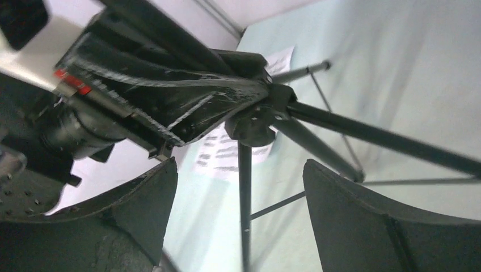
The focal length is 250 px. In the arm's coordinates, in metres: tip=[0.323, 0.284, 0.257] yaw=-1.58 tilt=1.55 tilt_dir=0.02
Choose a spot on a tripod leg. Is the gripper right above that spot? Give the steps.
Tripod leg: pixel (246, 164)
Spot straight below the gripper: (391, 236)
Error right in the picture ≈ -0.045 m
Error up in the picture ≈ 0.039 m
Picture right, in the arm's axes = (cos(yaw), sin(yaw)) = (cos(-1.58), sin(-1.58)) = (-0.009, -1.000)
Picture up, in the arm's axes = (-sin(yaw), cos(yaw)) = (1.000, -0.009)
Move = error right × picture right + error up × picture up = -0.045 × (-0.009, -1.000) + 0.039 × (1.000, -0.009) = (0.039, 0.045) m
New position = tip + move = (0.323, 0.284) + (0.039, 0.045) = (0.362, 0.329) m
Length of the move = √(0.039² + 0.045²) = 0.060 m
Lined up (within 0.02 m)? 0.060 ≥ 0.02, so no
